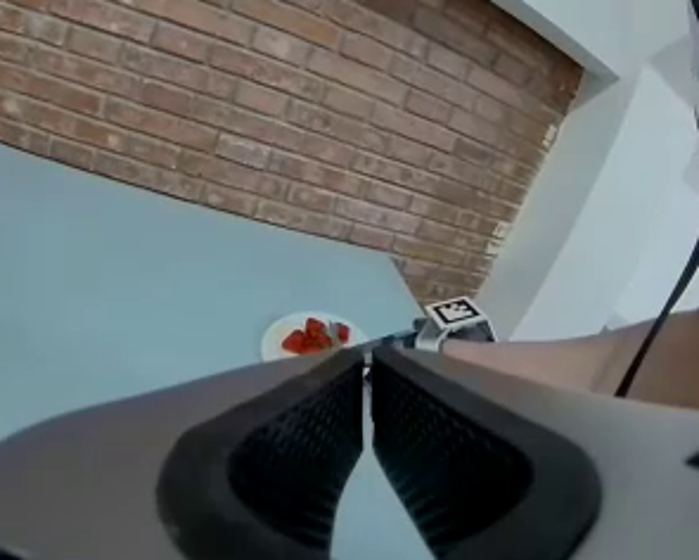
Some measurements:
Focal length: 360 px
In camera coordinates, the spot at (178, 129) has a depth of 64.7cm.
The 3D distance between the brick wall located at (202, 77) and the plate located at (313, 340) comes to 53.7cm.
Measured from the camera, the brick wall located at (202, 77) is 59.9cm away.
